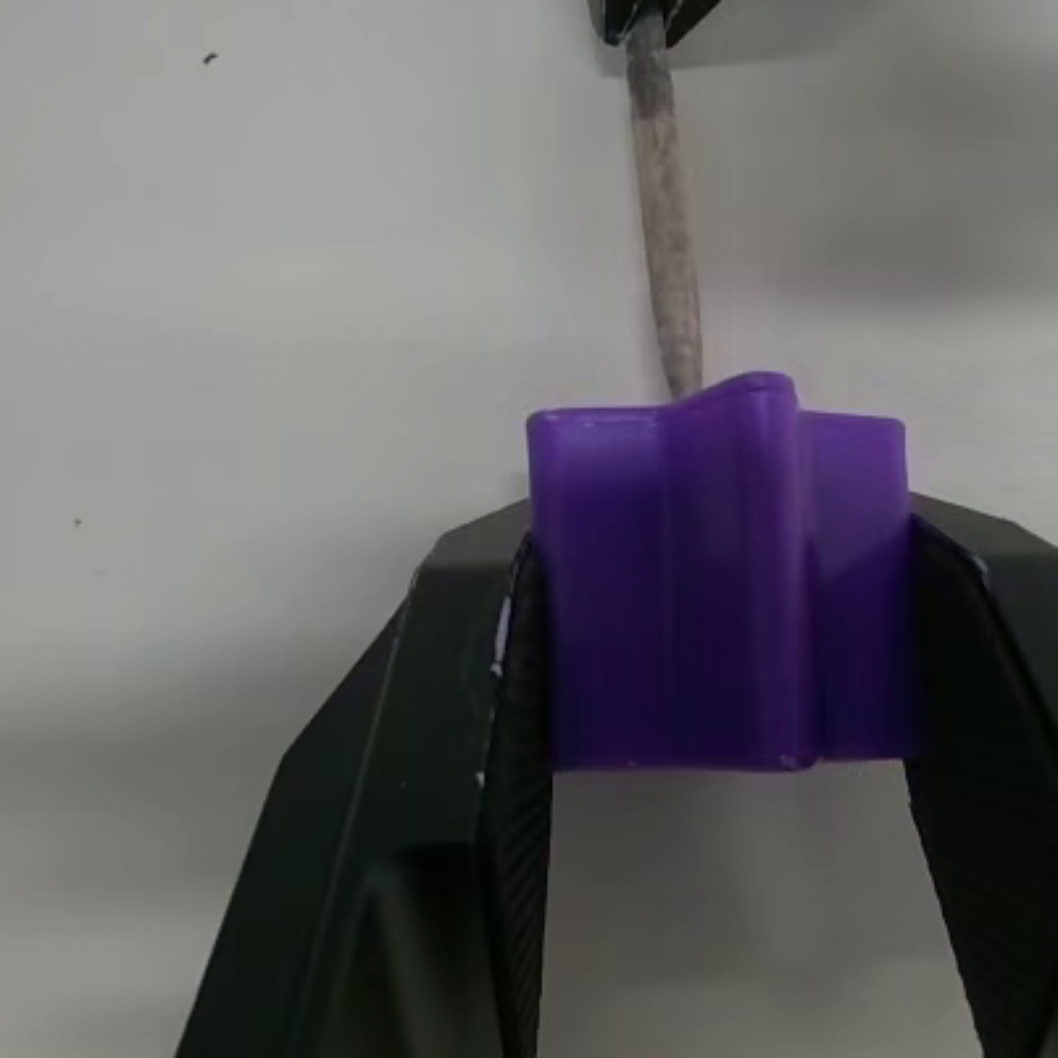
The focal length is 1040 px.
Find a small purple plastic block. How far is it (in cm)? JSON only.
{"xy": [717, 527], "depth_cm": 8.1}
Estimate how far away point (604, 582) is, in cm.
8.4
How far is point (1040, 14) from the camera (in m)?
0.134
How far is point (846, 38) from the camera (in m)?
0.128
